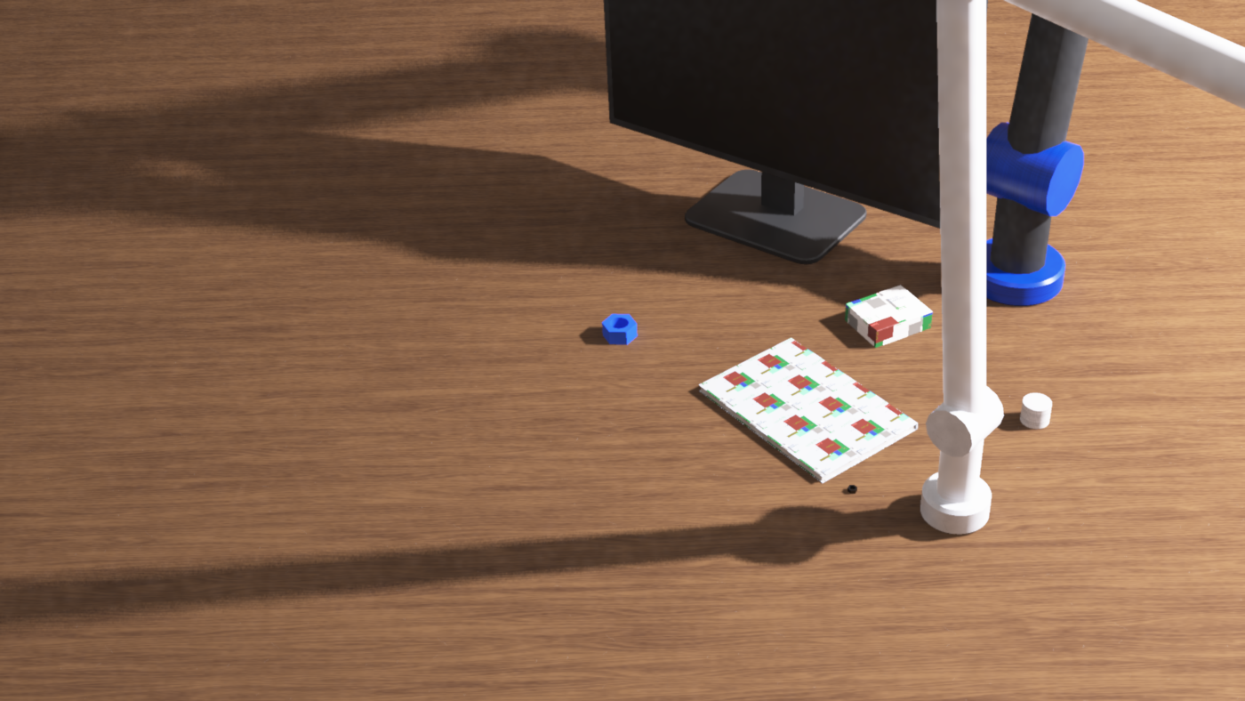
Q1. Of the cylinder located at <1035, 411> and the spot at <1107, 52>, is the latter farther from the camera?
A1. Yes.

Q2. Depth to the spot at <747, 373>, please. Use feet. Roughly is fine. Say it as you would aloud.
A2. Seven feet.

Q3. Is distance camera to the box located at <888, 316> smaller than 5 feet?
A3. No.

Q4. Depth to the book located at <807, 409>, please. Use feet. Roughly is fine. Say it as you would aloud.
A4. Six feet.

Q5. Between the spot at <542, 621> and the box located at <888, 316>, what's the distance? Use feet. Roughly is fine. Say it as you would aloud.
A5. Two feet.

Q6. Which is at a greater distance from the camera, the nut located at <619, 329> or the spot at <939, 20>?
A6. The nut located at <619, 329>.

